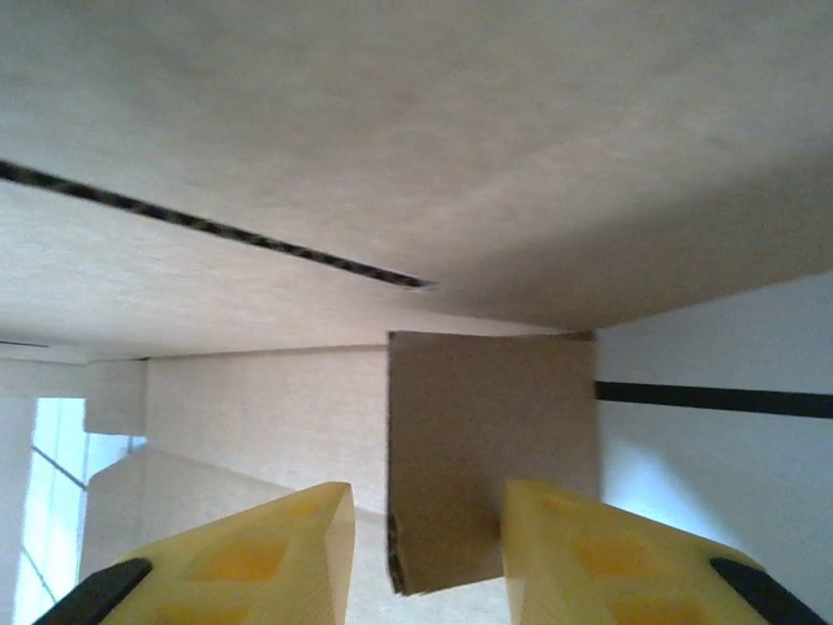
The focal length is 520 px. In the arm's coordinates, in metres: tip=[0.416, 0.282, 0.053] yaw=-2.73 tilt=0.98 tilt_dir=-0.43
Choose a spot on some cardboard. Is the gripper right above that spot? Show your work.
Cardboard: pixel (487, 410)
Where the gripper would land: (427, 507)
Offset right in the image ≈ 0.009 m
Offset up in the image ≈ 0.017 m
Image right, in the arm's axes = (cos(yaw), sin(yaw)) = (cos(-2.73), sin(-2.73)) = (-0.916, -0.400)
Image up, in the arm's axes = (-sin(yaw), cos(yaw)) = (0.400, -0.916)
Move = offset right * image right + offset up * image up = 0.009 * (-0.916, -0.400) + 0.017 * (0.400, -0.916) = (-0.001, -0.019) m
Target = tip + move = (0.416, 0.282) + (-0.001, -0.019) = (0.415, 0.263) m
Length of the move = sqrt((-0.001)^2 + (-0.019)^2) = 0.019 m
Lined up (within 0.02 m)? 0.019 < 0.02, so yes
